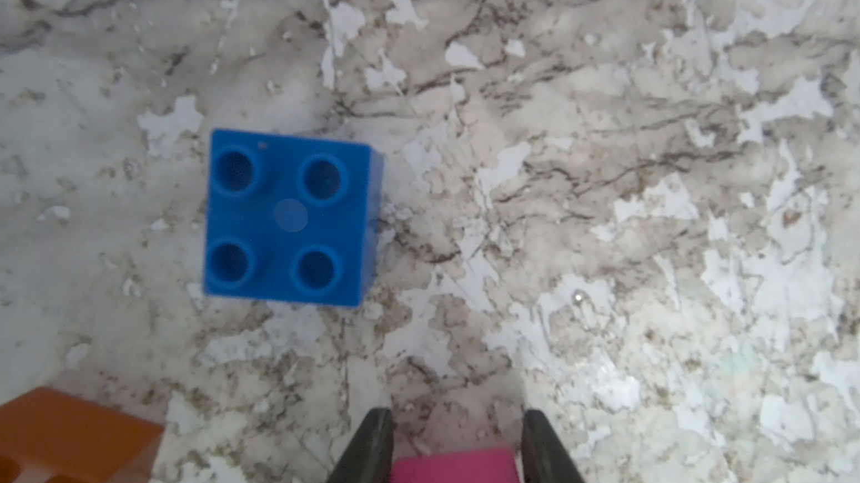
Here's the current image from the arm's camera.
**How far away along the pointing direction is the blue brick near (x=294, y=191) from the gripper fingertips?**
Approximately 0.5 centimetres.

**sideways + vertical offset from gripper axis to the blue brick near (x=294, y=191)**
3.1 centimetres to the left, 5.8 centimetres up.

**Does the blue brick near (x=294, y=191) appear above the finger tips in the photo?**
Yes.

